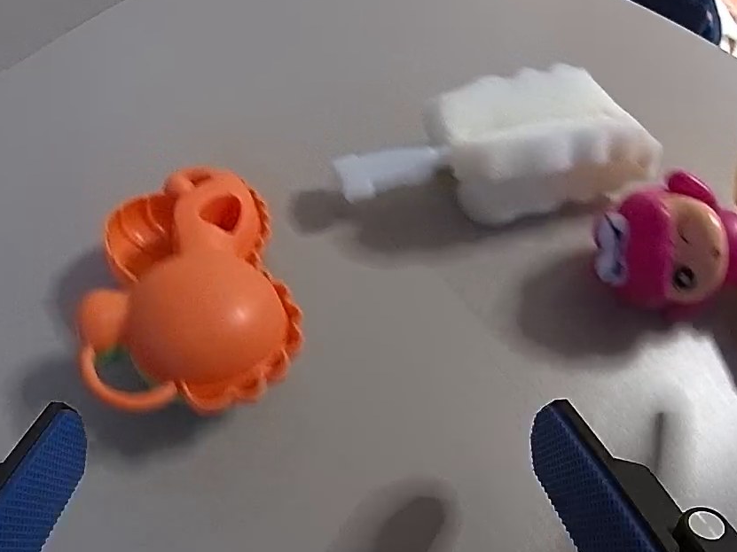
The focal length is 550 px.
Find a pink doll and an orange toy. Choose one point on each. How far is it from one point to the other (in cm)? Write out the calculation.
Pink doll: at (666, 245), depth ≈ 13.1 cm
Orange toy: at (208, 325), depth ≈ 11.9 cm
Offset across the image ≈ 12.4 cm
Depth offset = 13.1 − 11.9 = 1.2 cm
Total distance = √(offset across the image² + depth offset²) = √(12.4² + 1.2²) = 12.5 cm
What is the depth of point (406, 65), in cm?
23.2
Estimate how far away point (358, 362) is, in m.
0.145
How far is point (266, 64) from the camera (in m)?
0.227
